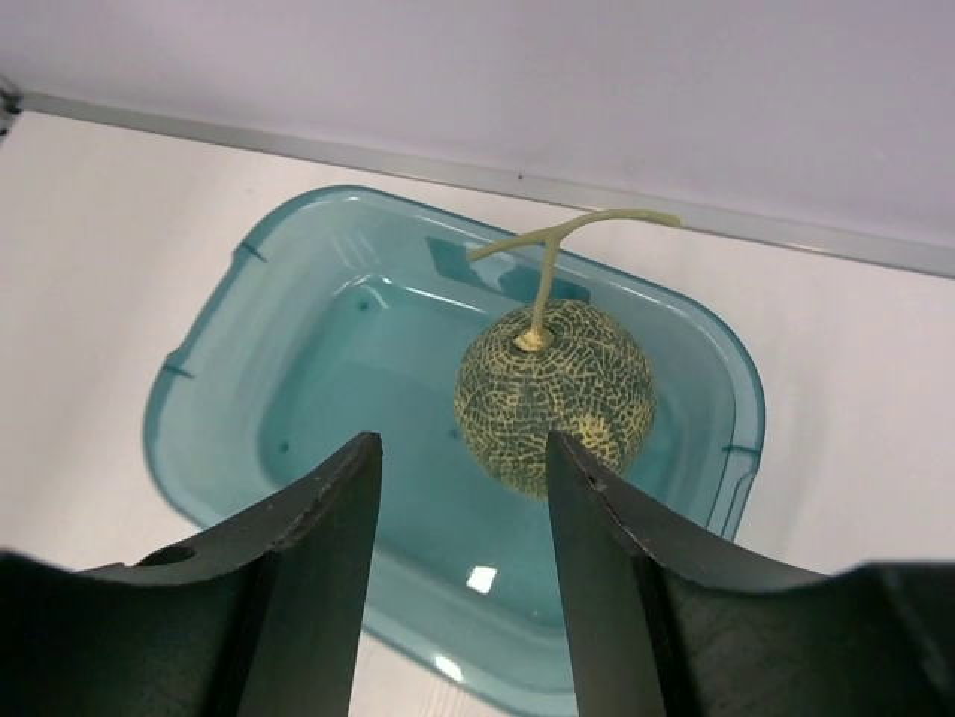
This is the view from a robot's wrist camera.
Prompt: Relative to the ball, is a leftward gripper move in the camera view a move away from or toward it? Return JSON.
Response: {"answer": "away from"}

Prompt: Which side of the teal tray at pixel column 226, row 387 do I nudge, left or right, so it ends up farther from the middle of the image? Return JSON.
Response: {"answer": "right"}

